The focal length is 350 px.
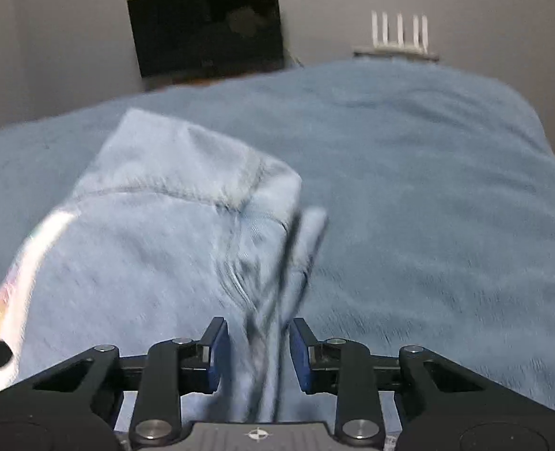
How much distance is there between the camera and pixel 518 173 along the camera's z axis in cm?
35.8

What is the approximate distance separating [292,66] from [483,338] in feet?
5.203

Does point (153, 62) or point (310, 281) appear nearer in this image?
point (310, 281)

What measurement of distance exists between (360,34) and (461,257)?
1547 mm

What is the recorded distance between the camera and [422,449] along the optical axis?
4.8cm

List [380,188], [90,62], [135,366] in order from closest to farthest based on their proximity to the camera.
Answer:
[135,366]
[380,188]
[90,62]

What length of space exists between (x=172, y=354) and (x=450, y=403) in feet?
0.224

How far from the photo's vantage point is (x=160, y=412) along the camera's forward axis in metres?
0.060

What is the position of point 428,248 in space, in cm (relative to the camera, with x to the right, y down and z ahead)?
(12.0, 1.7, 26.4)

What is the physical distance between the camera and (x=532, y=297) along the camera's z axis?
207 millimetres

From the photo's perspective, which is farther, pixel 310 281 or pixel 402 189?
pixel 402 189

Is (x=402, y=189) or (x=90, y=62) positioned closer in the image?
(x=402, y=189)

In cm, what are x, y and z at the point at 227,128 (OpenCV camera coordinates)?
(-8.0, -15.9, 56.2)

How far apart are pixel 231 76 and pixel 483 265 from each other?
1.572 m

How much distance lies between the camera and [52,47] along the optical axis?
1.639 metres

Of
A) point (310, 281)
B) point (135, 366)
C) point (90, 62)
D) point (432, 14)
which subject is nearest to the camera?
point (135, 366)

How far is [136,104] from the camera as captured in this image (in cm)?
77.5

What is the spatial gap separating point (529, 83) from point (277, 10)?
1.304 metres

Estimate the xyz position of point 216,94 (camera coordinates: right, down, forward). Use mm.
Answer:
(-130, -289, 738)

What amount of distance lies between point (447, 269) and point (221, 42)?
1.558 metres

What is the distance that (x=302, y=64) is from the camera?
5.183 ft

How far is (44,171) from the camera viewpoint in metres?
0.470

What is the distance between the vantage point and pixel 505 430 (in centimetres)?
4.8
